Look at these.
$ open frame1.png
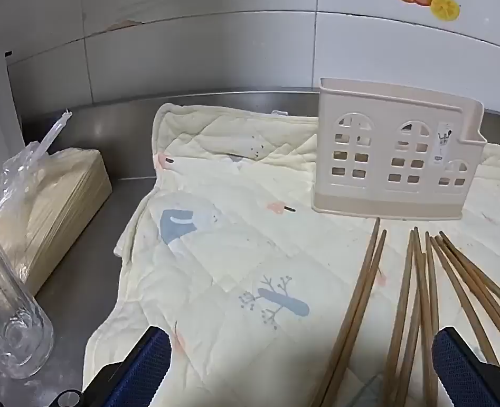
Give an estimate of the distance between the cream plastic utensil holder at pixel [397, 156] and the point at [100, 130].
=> ~40.5 cm
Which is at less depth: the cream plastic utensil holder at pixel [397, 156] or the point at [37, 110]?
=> the cream plastic utensil holder at pixel [397, 156]
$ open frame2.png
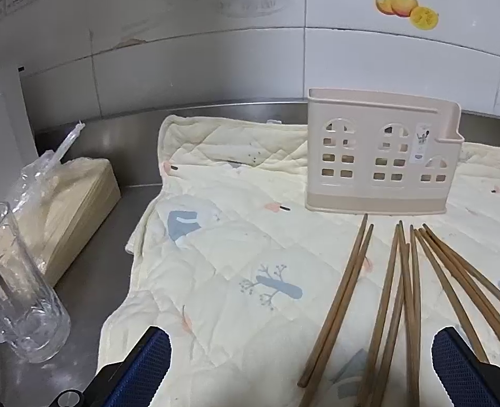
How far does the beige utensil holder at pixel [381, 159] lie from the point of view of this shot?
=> ~34.9 cm
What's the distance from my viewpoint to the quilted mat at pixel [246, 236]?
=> ~36.5 cm
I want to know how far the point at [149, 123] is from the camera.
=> ~47.1 cm
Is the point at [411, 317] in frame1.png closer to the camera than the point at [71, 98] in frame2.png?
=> yes
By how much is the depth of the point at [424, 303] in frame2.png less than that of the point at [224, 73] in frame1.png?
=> 16.2 cm
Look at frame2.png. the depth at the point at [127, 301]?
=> ~29.2 cm
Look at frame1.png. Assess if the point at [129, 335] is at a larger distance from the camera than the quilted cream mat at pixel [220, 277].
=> no
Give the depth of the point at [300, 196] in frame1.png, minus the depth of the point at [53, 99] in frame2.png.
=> -8.8 cm
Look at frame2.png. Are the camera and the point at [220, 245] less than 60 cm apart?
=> yes
